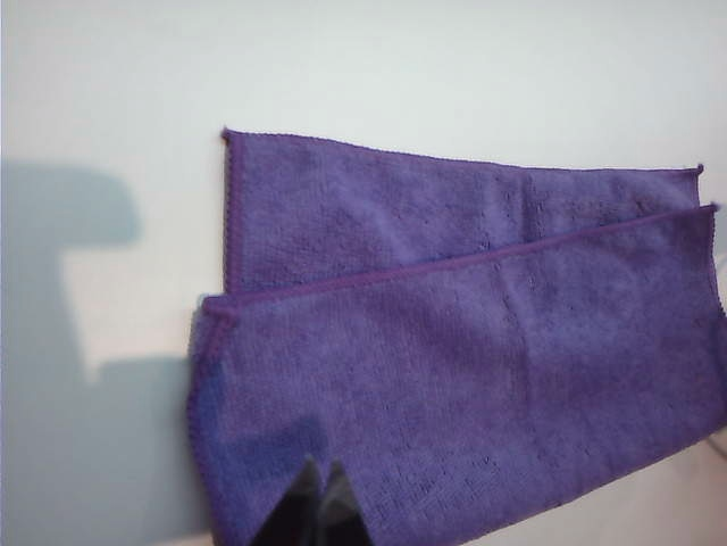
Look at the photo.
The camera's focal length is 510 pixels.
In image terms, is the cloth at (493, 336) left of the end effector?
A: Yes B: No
B: No
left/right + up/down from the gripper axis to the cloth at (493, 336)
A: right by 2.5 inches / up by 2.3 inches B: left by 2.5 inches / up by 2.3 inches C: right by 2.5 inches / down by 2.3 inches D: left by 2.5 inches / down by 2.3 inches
C: right by 2.5 inches / down by 2.3 inches
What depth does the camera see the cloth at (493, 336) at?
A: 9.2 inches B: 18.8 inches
A: 9.2 inches
